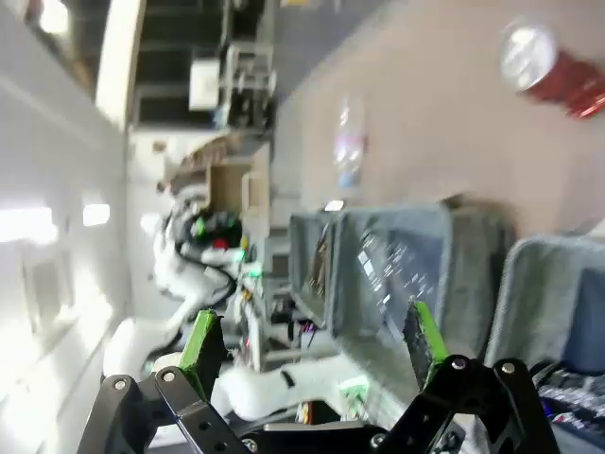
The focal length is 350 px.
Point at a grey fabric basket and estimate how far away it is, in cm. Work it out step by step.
Location: (307, 226)
Edge pixels: (303, 312), (313, 214)
Span in pixels = √((313 − 303)² + (312 − 214)²) = 99 px
Real span ≈ 23.1 cm
Depth = focal length × real span ÷ span in pixels = 350 × 23.1 ÷ 99 = 81.7 cm
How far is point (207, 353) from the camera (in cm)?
12.0
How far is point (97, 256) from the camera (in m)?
3.734
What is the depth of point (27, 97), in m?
1.907
